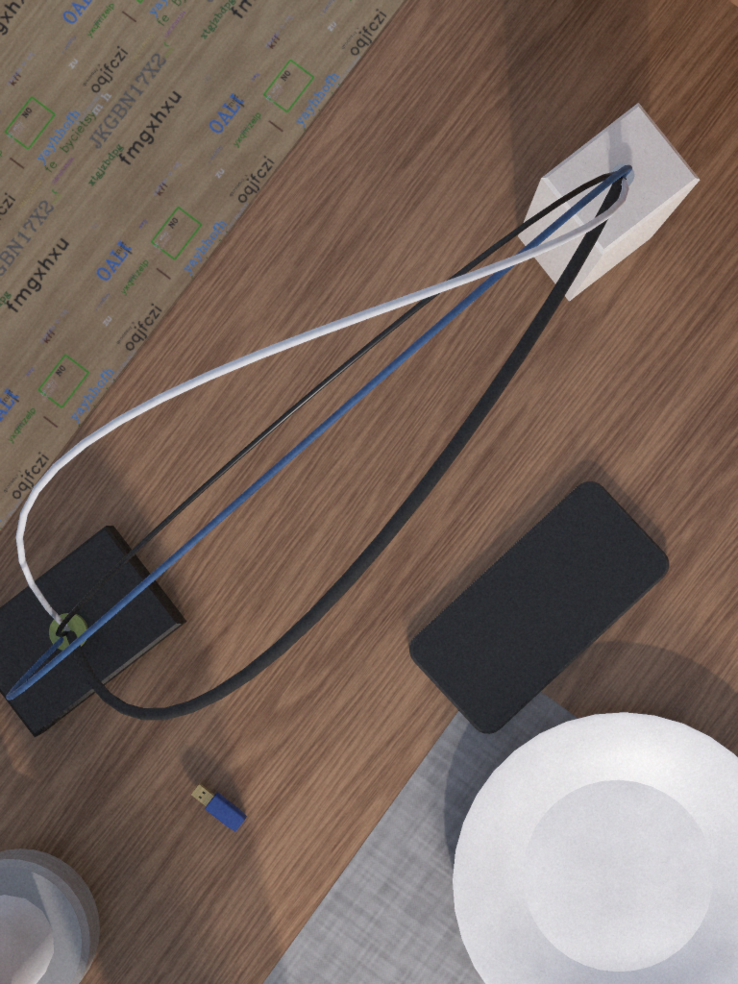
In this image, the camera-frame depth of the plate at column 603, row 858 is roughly 84cm.
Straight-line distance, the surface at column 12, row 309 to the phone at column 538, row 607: 92cm.
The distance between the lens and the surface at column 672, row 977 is 83cm.
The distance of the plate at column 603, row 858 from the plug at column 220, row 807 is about 24cm.
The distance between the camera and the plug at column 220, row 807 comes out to 84cm.
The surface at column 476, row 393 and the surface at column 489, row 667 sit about 17cm from each other.
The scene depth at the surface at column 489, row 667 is 84cm.
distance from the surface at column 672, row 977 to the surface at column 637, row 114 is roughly 51cm
